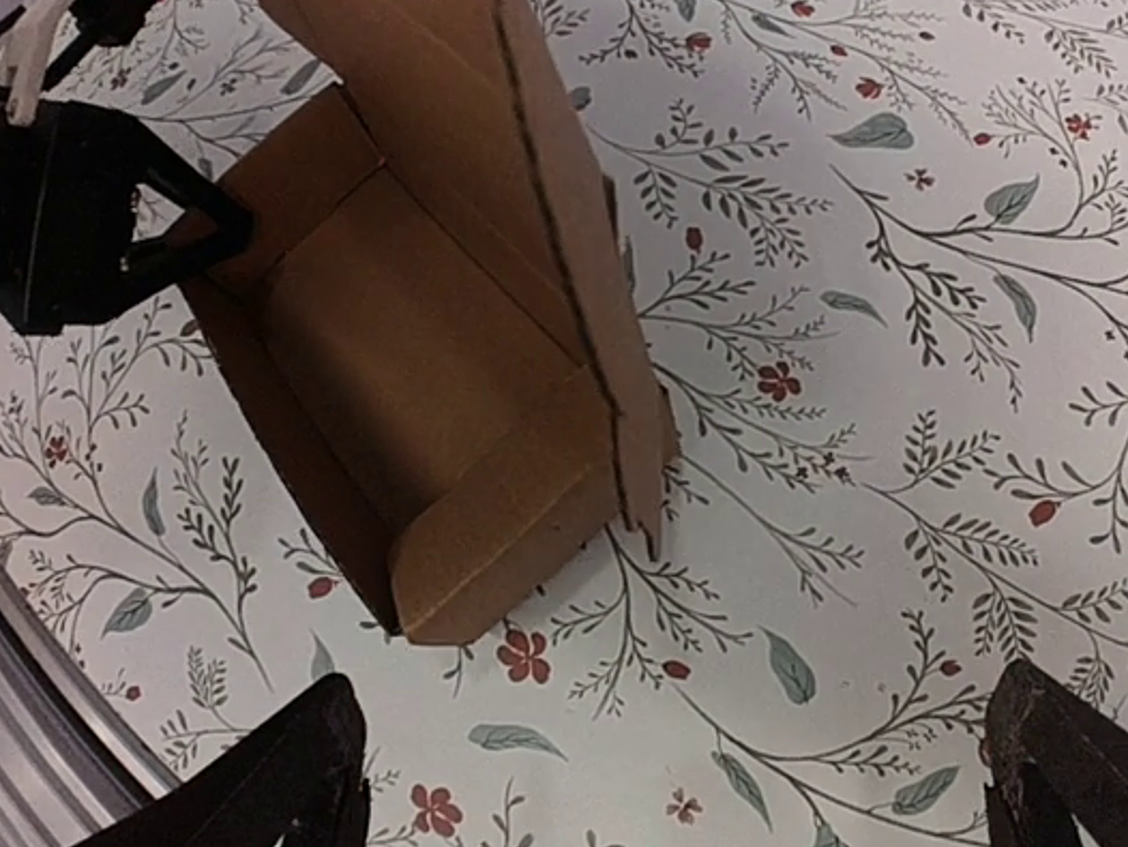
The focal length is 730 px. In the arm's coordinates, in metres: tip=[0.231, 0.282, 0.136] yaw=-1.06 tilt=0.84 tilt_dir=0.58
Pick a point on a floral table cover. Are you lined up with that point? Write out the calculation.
Floral table cover: pixel (966, 121)
Where the gripper would land, going straight down: (706, 674)
Gap right in the image ≈ 0.119 m
Gap up in the image ≈ 0.205 m
Image right, in the arm's axes = (cos(yaw), sin(yaw)) = (cos(-1.06), sin(-1.06)) = (0.489, -0.872)
Image up, in the arm's axes = (-sin(yaw), cos(yaw)) = (0.872, 0.489)
Move = gap right × image right + gap up × image up = 0.119 × (0.489, -0.872) + 0.205 × (0.872, 0.489) = (0.237, -0.004) m
New position = tip + move = (0.231, 0.282) + (0.237, -0.004) = (0.468, 0.278) m
Distance to move = √(0.237² + (-0.004)²) = 0.237 m
Lined up (within 0.02 m)? 0.237 ≥ 0.02, so no
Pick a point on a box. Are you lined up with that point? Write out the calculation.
Box: pixel (427, 337)
Where the gripper would land, going straight down: (706, 674)
Gap right in the image ≈ -0.096 m
Gap up in the image ≈ 0.117 m
Image right, in the arm's axes = (cos(yaw), sin(yaw)) = (cos(-1.06), sin(-1.06)) = (0.489, -0.872)
Image up, in the arm's axes = (-sin(yaw), cos(yaw)) = (0.872, 0.489)
Move = gap right × image right + gap up × image up = -0.096 × (0.489, -0.872) + 0.117 × (0.872, 0.489) = (0.055, 0.141) m
New position = tip + move = (0.231, 0.282) + (0.055, 0.141) = (0.286, 0.423) m
Distance to move = √(0.055² + 0.141²) = 0.151 m
Lined up (within 0.02 m)? 0.151 ≥ 0.02, so no
